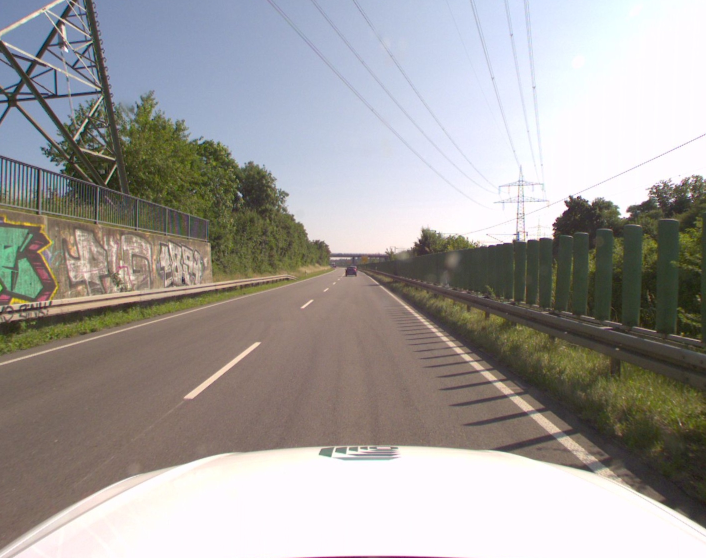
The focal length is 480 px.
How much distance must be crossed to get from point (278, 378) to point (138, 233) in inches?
457

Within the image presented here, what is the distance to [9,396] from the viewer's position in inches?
229

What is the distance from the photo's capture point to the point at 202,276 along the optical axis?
22312mm

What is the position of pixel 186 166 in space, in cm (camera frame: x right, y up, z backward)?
(-873, 583, -2508)

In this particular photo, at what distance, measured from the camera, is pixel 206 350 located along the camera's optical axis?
8.81 metres

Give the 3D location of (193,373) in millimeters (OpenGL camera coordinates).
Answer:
(-2283, -1333, -6980)

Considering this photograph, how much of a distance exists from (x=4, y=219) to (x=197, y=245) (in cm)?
1194

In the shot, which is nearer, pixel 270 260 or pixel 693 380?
pixel 693 380

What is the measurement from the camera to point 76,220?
1302 cm

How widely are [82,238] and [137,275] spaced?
327 centimetres

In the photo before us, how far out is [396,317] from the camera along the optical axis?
1417cm

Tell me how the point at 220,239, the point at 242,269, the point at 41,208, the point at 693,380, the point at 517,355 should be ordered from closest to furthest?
the point at 693,380, the point at 517,355, the point at 41,208, the point at 220,239, the point at 242,269

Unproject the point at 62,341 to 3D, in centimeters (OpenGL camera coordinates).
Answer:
(-611, -129, -1020)

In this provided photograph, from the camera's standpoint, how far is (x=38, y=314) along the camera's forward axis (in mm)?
10160

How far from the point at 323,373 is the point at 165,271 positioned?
13.2 m

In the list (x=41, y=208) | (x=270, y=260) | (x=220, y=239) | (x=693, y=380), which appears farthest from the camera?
(x=270, y=260)

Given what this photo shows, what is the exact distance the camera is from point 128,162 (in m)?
20.9

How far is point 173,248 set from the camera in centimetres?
1911

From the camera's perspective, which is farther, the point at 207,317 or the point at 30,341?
the point at 207,317

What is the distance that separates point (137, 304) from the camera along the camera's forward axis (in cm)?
1526

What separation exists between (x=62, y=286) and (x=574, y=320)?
37.3 ft

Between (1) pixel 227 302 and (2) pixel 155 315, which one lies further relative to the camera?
(1) pixel 227 302

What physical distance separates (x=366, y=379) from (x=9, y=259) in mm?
8245
